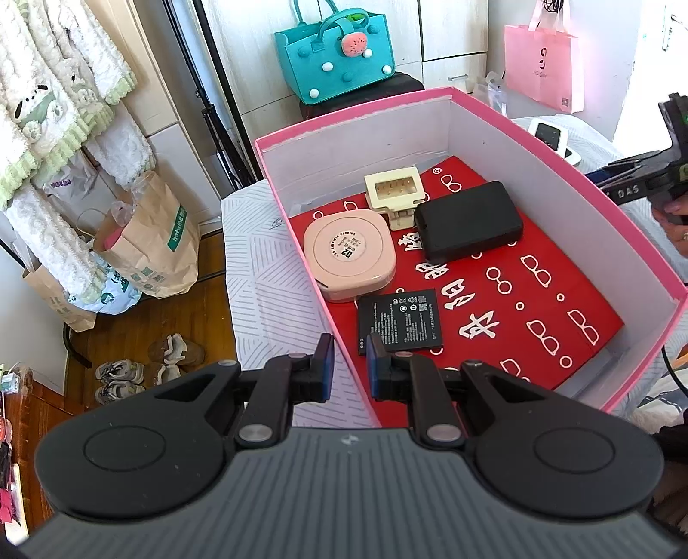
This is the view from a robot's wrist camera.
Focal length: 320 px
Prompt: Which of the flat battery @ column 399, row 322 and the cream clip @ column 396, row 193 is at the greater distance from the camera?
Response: I'd go with the cream clip.

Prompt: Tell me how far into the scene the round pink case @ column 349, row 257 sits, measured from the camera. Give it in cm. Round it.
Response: The round pink case @ column 349, row 257 sits about 25 cm away.

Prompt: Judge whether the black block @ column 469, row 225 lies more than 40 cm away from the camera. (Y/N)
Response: N

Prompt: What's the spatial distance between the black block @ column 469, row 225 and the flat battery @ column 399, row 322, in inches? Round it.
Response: Roughly 4 in.

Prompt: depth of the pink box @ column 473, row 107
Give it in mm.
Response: It's 265 mm away.

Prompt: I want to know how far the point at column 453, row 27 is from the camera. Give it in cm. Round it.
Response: Roughly 91 cm from the viewpoint.

